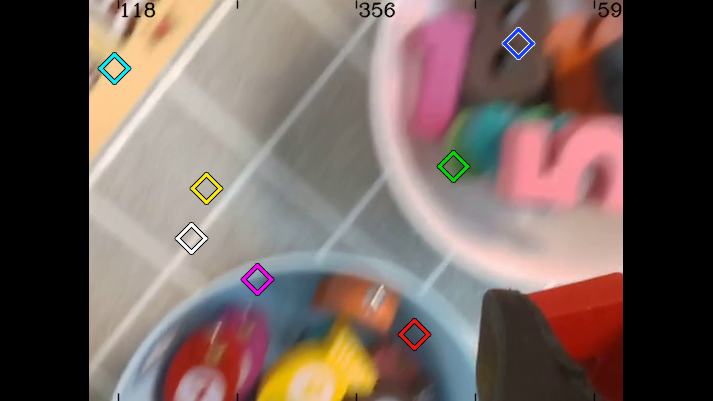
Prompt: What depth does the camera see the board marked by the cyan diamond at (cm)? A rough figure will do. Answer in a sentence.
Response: Seen from the camera, the board marked by the cyan diamond lies at a depth of 21 cm.

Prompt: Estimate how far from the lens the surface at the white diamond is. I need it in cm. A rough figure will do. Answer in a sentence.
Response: The image puts the surface at the white diamond at a depth of 23 cm.

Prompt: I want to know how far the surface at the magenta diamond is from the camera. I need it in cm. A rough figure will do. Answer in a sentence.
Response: The estimated depth of the surface at the magenta diamond from the camera is 22 cm.

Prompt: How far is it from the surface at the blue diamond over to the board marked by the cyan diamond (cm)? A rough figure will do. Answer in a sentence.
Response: The surface at the blue diamond and the board marked by the cyan diamond sit about 13 cm from each other.

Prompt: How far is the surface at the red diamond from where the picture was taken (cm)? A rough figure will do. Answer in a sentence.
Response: From the lens, the surface at the red diamond is about 23 cm away.

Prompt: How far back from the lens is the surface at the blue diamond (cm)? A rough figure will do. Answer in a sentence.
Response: From the lens, the surface at the blue diamond is about 21 cm away.

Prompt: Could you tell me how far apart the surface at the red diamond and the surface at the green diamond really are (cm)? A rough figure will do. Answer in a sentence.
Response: From the surface at the red diamond to the surface at the green diamond it is 6 cm.

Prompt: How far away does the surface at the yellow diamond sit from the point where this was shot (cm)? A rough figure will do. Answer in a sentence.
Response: Along the camera's viewing axis, the surface at the yellow diamond is 23 cm out.

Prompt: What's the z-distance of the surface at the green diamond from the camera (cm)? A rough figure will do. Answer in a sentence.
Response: The distance between the lens and the surface at the green diamond is 21 cm.

